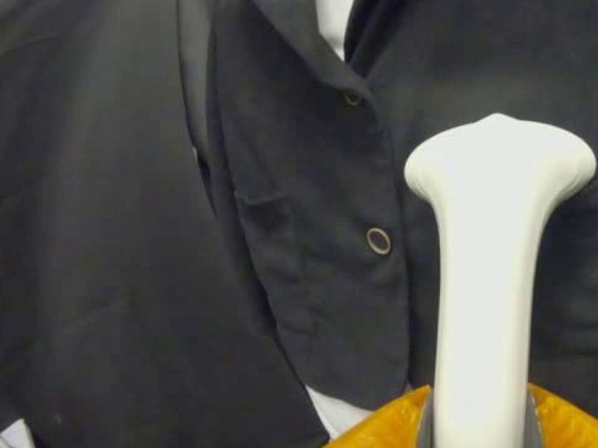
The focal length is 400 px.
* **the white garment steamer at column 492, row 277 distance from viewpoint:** 12 centimetres.
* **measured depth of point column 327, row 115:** 29 centimetres.
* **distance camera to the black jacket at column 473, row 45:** 21 centimetres.
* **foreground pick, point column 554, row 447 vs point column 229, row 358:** Point column 554, row 447.
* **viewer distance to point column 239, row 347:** 110 centimetres.
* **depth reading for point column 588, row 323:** 20 centimetres.
